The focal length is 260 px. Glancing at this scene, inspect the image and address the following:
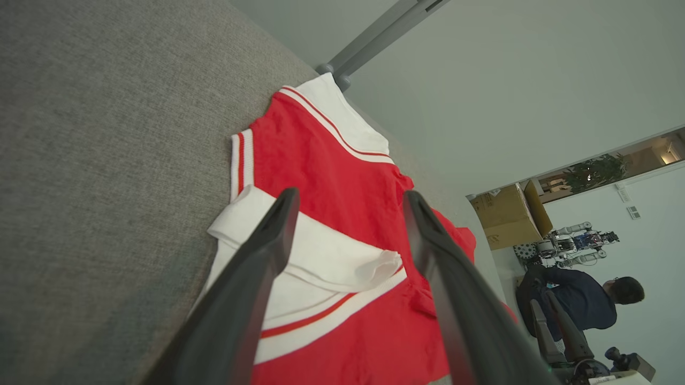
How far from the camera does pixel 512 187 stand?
108.7cm

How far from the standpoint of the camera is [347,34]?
1.854 feet

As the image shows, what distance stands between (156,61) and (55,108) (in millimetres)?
59

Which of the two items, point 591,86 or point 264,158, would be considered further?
point 591,86

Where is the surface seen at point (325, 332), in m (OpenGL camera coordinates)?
(-0.009, -0.088, -0.152)

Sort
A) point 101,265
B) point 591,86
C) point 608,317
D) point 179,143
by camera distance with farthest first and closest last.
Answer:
point 608,317 > point 591,86 > point 179,143 > point 101,265

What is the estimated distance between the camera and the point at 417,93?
2.207 ft

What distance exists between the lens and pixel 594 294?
154.5 cm

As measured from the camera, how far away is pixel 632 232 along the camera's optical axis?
6.856ft

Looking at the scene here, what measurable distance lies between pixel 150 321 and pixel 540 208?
4.582 feet

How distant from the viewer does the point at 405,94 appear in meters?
0.676

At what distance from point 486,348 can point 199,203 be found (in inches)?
5.29

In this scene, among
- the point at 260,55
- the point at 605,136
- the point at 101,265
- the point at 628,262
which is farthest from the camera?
the point at 628,262

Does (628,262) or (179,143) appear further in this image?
(628,262)

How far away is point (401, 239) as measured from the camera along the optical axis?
241mm

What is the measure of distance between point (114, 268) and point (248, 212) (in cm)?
6.1

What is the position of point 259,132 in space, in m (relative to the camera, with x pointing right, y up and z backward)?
(-0.054, 0.034, -0.172)

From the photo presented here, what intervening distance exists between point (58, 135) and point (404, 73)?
0.642 meters

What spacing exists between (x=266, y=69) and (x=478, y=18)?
1.701 ft

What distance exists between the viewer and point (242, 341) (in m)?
0.061

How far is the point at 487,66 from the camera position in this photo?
1.971 feet

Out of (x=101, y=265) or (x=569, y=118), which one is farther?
(x=569, y=118)

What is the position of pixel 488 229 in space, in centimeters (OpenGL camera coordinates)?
(64.4, -19.9, -113.3)
